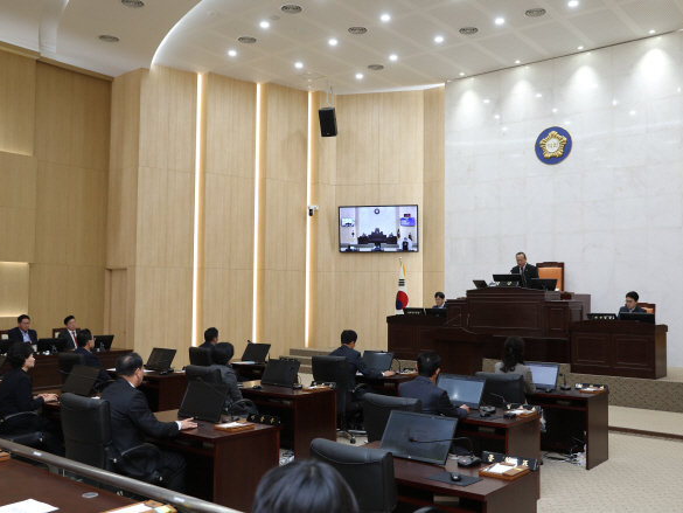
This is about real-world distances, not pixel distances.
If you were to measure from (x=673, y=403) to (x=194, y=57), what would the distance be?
10.0 metres

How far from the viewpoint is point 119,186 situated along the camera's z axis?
11773mm

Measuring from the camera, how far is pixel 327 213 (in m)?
13.9

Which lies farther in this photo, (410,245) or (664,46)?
(410,245)

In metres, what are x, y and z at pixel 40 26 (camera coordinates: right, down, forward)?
(-5.01, -3.82, 10.00)

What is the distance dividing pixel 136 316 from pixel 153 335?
1.75 feet

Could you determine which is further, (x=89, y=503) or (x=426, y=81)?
(x=426, y=81)

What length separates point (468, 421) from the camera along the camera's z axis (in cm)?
445

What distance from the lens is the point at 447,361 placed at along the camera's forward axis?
28.1 feet

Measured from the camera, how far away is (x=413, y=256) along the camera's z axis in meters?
13.4

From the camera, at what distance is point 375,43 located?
11323 millimetres

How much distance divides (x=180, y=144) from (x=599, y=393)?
927 centimetres

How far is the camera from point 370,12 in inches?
396

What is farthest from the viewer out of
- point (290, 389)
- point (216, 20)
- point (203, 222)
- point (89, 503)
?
point (203, 222)

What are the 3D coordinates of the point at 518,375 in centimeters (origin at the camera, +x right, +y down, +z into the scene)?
(160, 107, 538)

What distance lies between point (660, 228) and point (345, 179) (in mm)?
6642

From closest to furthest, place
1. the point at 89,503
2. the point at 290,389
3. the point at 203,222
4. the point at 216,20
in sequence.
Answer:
the point at 89,503, the point at 290,389, the point at 216,20, the point at 203,222

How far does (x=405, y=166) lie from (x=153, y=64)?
18.8ft

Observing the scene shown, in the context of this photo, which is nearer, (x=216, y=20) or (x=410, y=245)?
(x=216, y=20)

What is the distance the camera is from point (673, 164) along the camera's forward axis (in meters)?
10.4

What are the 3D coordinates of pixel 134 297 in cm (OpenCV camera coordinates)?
(-389, 77, 1129)

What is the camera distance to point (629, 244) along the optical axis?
10767 millimetres

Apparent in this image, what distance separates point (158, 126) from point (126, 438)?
8974mm
